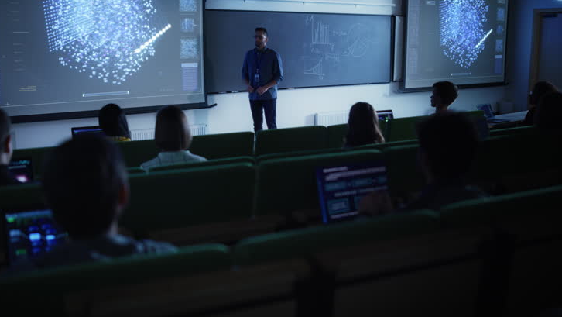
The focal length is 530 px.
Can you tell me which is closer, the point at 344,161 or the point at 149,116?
the point at 344,161

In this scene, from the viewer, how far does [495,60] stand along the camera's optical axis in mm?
10369

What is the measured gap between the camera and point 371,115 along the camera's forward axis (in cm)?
364

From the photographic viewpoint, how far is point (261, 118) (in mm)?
7002

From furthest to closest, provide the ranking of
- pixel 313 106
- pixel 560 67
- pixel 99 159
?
pixel 560 67 → pixel 313 106 → pixel 99 159

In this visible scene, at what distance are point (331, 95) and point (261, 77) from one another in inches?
66.8

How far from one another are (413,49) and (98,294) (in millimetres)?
8564

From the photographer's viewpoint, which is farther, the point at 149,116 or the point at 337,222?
the point at 149,116

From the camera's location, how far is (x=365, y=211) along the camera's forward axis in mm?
2133

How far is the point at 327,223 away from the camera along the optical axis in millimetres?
2534

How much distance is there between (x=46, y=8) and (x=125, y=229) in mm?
3981

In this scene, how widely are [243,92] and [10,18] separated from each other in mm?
3067

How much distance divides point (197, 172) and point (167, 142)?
0.67 m

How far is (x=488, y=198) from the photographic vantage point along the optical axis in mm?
1796

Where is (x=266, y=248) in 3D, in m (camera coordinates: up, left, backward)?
(-0.23, 0.04, -1.36)

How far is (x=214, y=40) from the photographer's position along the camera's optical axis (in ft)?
22.6

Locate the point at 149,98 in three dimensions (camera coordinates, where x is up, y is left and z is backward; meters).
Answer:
(0.74, 1.60, -6.39)

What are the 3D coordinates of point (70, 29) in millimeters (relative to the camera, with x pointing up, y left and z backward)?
(1385, 2265, -5622)

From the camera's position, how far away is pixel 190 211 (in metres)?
2.53

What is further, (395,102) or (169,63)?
(395,102)

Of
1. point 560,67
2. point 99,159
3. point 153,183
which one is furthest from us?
point 560,67

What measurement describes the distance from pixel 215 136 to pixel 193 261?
2680 millimetres

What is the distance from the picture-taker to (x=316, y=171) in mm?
2651
